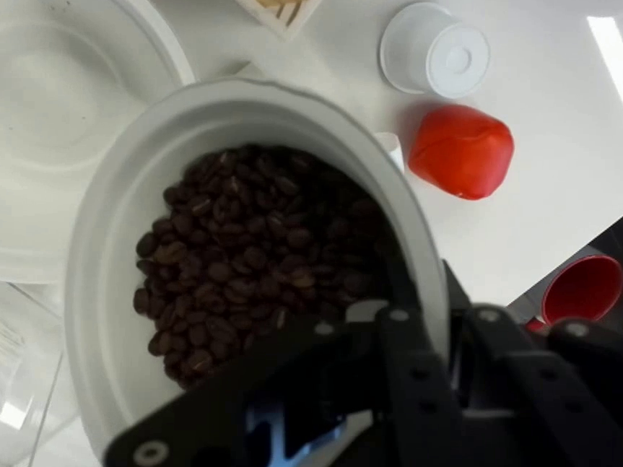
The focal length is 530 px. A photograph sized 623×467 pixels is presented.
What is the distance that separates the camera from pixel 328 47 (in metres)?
0.294

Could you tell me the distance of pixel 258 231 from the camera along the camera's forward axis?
189 mm

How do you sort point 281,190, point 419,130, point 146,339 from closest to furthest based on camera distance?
point 281,190 → point 146,339 → point 419,130

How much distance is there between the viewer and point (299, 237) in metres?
0.183

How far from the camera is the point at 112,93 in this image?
27.7 centimetres

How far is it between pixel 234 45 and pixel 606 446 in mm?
259

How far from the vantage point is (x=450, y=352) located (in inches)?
5.06

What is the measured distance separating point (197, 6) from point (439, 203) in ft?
0.632

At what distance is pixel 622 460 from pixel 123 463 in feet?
0.238

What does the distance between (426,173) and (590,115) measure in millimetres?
131

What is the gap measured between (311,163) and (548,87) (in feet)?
0.742

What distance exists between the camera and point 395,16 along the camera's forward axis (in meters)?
0.290

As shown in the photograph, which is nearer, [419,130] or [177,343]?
[177,343]

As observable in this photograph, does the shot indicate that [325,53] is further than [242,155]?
Yes

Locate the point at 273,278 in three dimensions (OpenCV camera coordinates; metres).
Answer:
(-0.014, 0.016, 0.191)

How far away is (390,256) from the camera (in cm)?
16.6

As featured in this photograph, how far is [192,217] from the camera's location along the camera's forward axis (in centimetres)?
19.8

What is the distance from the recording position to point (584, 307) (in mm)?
519

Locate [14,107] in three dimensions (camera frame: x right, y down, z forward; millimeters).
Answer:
(-151, -64, 271)

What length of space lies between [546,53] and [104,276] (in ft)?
0.935

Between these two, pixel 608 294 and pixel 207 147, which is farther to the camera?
pixel 608 294

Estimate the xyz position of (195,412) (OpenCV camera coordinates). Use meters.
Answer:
(-0.020, 0.031, 0.093)

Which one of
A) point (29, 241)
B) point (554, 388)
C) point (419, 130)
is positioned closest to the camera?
point (554, 388)
